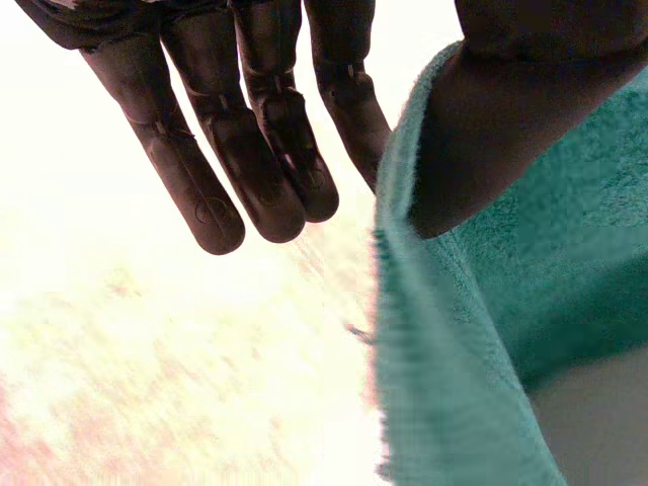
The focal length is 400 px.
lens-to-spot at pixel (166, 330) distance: 58.1 cm
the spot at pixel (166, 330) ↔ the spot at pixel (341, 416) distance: 29.9 cm
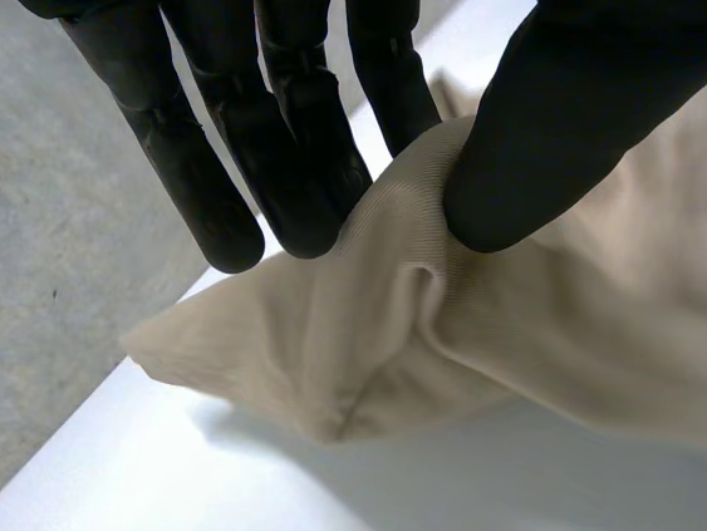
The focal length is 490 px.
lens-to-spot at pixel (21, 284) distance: 49.5 cm
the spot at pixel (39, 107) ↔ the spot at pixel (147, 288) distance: 21.1 cm
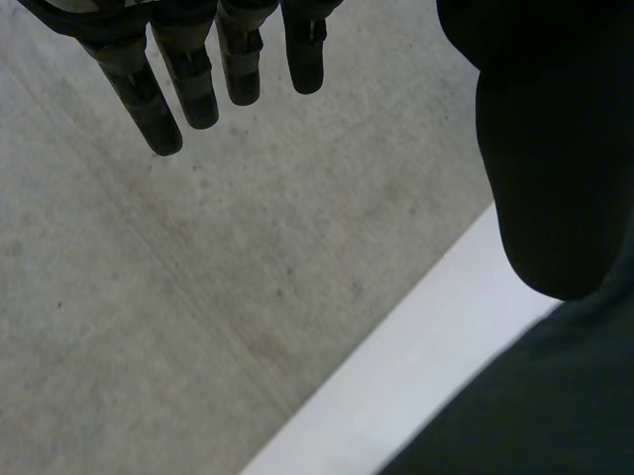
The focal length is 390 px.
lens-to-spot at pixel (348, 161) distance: 71.2 cm
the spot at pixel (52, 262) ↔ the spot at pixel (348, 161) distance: 48.3 cm
